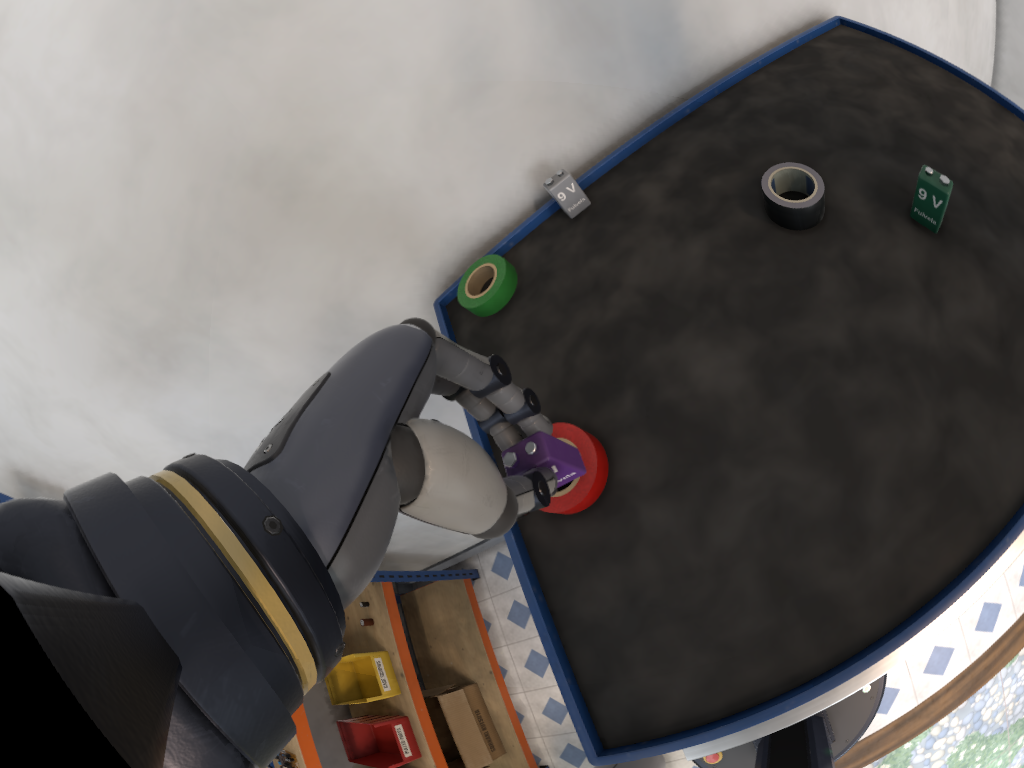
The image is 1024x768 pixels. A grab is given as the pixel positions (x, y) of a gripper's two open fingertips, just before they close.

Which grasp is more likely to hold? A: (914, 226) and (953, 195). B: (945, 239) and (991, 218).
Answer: A

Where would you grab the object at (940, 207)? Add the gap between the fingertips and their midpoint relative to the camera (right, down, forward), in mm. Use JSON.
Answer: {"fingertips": [[893, 182], [965, 233]], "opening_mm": 67, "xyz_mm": [290, -124, 132]}

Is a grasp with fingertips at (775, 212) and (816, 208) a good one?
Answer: No

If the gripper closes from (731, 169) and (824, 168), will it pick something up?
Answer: No

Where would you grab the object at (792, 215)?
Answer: [[751, 201], [837, 205]]

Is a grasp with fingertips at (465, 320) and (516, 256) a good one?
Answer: Yes

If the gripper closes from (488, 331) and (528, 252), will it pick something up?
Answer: No

